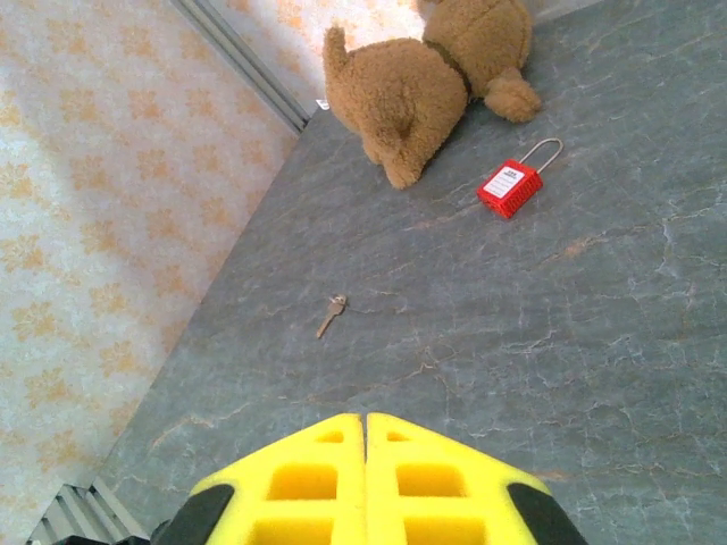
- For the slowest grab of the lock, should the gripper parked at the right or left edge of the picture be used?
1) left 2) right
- 1) left
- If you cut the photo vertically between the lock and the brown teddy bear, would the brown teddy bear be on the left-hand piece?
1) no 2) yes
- 2) yes
